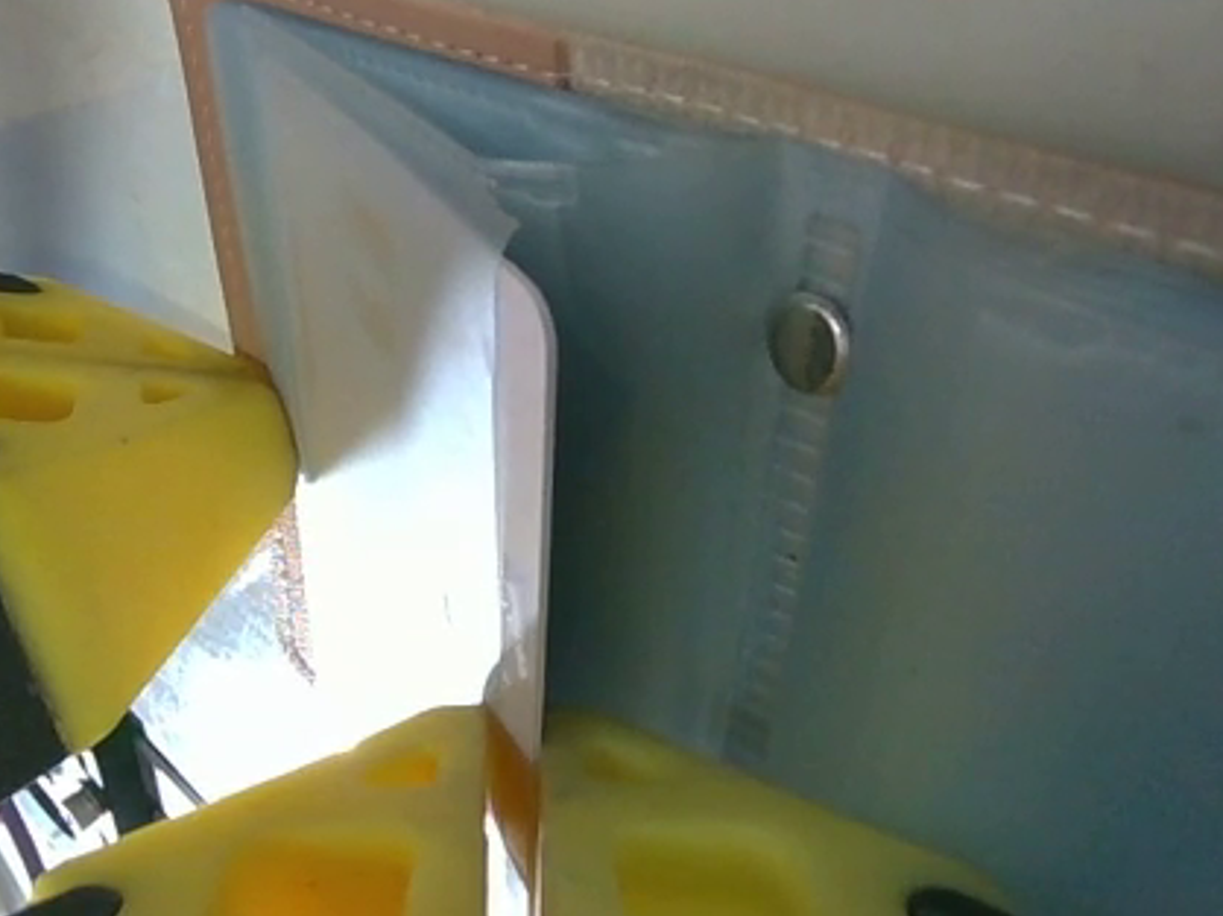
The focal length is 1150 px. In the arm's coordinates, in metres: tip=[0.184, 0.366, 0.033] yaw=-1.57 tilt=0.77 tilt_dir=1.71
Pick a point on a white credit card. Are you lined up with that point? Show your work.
White credit card: pixel (425, 575)
Going straight down, the gripper lands at: (645, 654)
Gap right in the image ≈ -0.029 m
Gap up in the image ≈ -0.008 m, after correcting for the viewing angle (in raw pixels, the point is above the landing spot)
Image right, in the arm's axes = (cos(yaw), sin(yaw)) = (cos(-1.57), sin(-1.57)) = (0.001, -1.000)
Image up, in the arm's axes = (-sin(yaw), cos(yaw)) = (1.000, 0.001)
Move = gap right × image right + gap up × image up = -0.029 × (0.001, -1.000) + (-0.008) × (1.000, 0.001) = (-0.008, 0.029) m
New position = tip + move = (0.184, 0.366) + (-0.008, 0.029) = (0.176, 0.395) m
Length of the move = √((-0.008)² + 0.029²) = 0.030 m
Lined up (within 0.02 m)? 0.030 ≥ 0.02, so no
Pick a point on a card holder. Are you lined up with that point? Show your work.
Card holder: pixel (1034, 501)
Going straight down, the gripper lands at: (645, 654)
Gap right in the image ≈ 0.028 m
Gap up in the image ≈ 0.034 m
Image right, in the arm's axes = (cos(yaw), sin(yaw)) = (cos(-1.57), sin(-1.57)) = (0.001, -1.000)
Image up, in the arm's axes = (-sin(yaw), cos(yaw)) = (1.000, 0.001)
Move = gap right × image right + gap up × image up = 0.028 × (0.001, -1.000) + 0.034 × (1.000, 0.001) = (0.034, -0.028) m
New position = tip + move = (0.184, 0.366) + (0.034, -0.028) = (0.218, 0.338) m
Length of the move = √(0.034² + (-0.028)²) = 0.044 m
Lined up (within 0.02 m)? 0.044 ≥ 0.02, so no
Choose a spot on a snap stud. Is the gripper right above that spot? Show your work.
Snap stud: pixel (814, 346)
Going straight down, the gripper lands at: (645, 654)
Gap right in the image ≈ 0.012 m
Gap up in the image ≈ 0.038 m
Image right, in the arm's axes = (cos(yaw), sin(yaw)) = (cos(-1.57), sin(-1.57)) = (0.001, -1.000)
Image up, in the arm's axes = (-sin(yaw), cos(yaw)) = (1.000, 0.001)
Move = gap right × image right + gap up × image up = 0.012 × (0.001, -1.000) + 0.038 × (1.000, 0.001) = (0.038, -0.012) m
New position = tip + move = (0.184, 0.366) + (0.038, -0.012) = (0.222, 0.354) m
Length of the move = √(0.038² + (-0.012)²) = 0.040 m
Lined up (within 0.02 m)? 0.040 ≥ 0.02, so no
